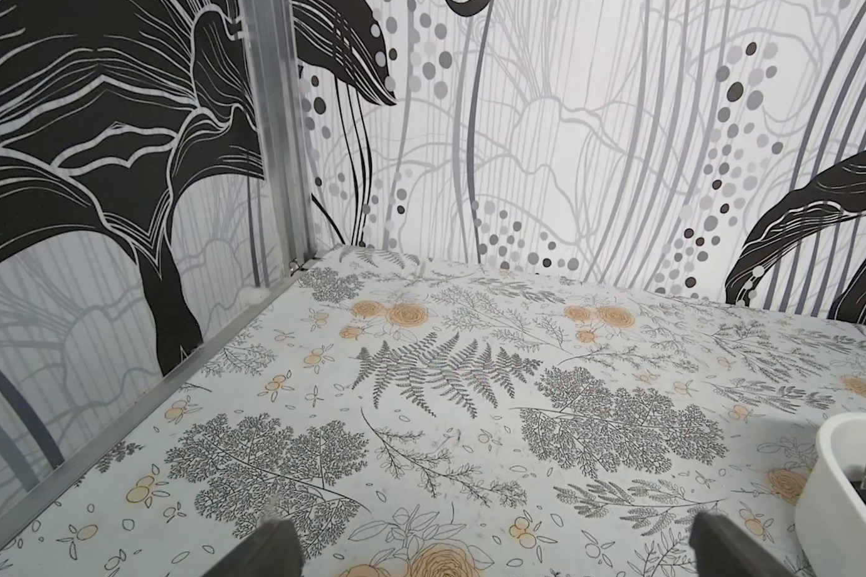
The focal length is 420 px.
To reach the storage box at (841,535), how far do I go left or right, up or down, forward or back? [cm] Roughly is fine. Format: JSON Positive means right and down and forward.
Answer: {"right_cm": 18, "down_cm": 11, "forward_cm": 7}
